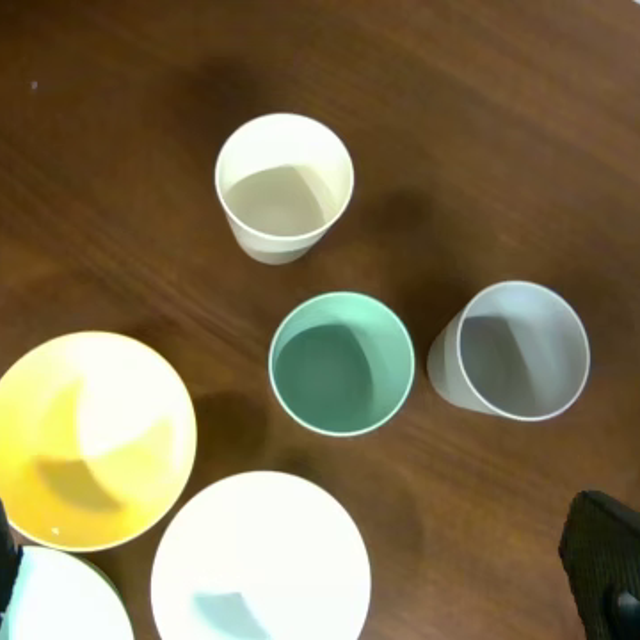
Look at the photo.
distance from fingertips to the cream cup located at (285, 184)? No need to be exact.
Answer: 13 inches.
